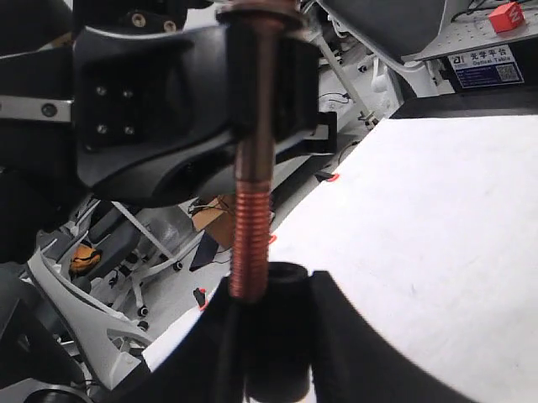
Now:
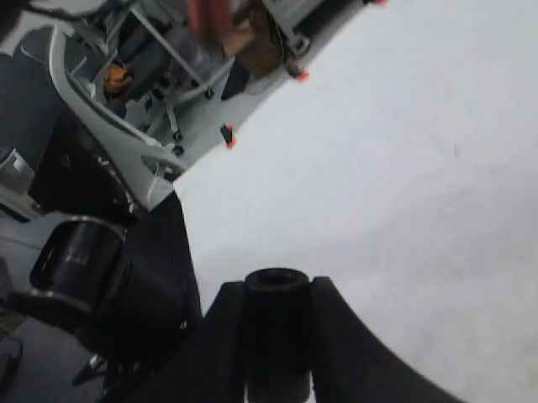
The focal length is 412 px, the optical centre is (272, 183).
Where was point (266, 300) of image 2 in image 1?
moved
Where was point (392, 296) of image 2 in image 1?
hidden
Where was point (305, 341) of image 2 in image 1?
on the gripper
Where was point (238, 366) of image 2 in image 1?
on the gripper
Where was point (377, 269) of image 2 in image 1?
hidden
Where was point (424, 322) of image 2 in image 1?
out of view
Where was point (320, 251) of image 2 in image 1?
hidden
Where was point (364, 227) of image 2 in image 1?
hidden
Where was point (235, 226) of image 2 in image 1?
hidden
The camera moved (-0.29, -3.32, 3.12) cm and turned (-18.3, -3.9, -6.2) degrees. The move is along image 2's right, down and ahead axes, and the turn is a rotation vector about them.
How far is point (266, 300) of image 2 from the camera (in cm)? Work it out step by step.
In image 1: it moved, so can't triangulate
Depth ~ 10.3 cm
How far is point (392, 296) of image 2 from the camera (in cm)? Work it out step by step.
In image 1: hidden, so can't triangulate
Depth ~ 36.1 cm
